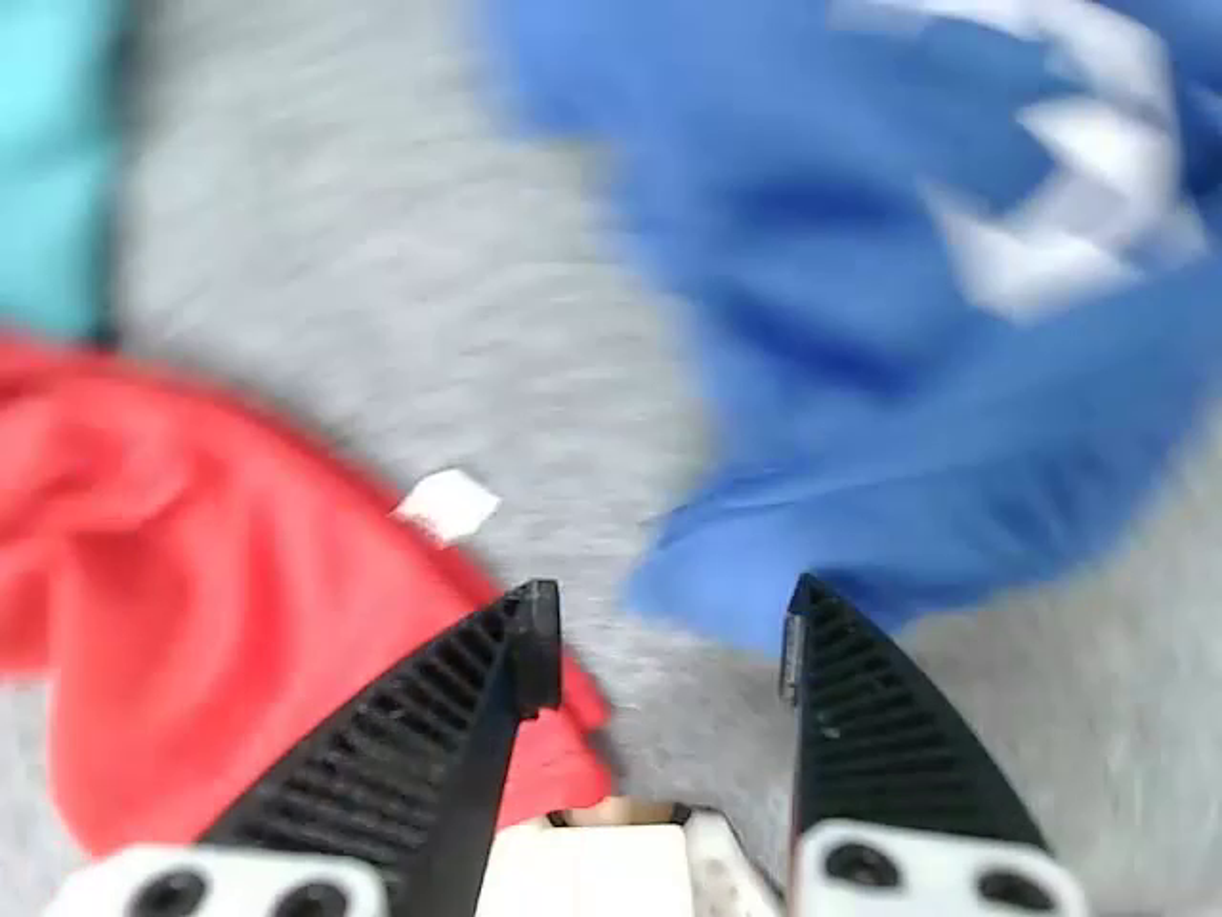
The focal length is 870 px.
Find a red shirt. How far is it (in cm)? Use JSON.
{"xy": [174, 575], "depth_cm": 23.0}
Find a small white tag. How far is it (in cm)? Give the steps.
Location: (443, 505)
Opposite edges: (416, 483), (478, 528)
Span in the image = √((478 − 416)² + (528 − 483)²) = 77 px
True span ≈ 2.0 cm
Distance from the camera = focal length × true span ÷ span in the image = 870 × 2.0 ÷ 77 = 22.6 cm
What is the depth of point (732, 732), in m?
0.246
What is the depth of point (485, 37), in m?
0.181
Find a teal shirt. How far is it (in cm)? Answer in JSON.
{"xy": [48, 155], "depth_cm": 18.8}
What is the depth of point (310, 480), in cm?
21.9
